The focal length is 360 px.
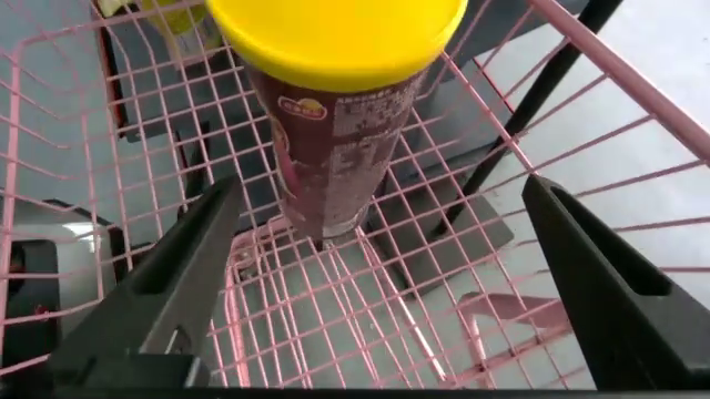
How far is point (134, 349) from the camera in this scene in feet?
0.204

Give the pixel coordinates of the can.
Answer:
(333, 133)

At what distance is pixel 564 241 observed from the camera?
0.323 feet

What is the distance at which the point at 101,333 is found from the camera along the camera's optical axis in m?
0.066

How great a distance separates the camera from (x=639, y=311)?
0.070 m

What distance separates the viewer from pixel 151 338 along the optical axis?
2.57 inches

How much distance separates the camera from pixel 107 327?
0.067 metres

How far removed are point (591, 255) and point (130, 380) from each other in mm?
98

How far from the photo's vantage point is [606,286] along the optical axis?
0.080 metres

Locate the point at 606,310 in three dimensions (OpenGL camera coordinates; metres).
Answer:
(0.056, -0.024, -0.080)

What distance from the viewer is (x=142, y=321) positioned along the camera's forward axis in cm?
6.7

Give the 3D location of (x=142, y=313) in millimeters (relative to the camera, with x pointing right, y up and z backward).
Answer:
(-41, -21, -69)
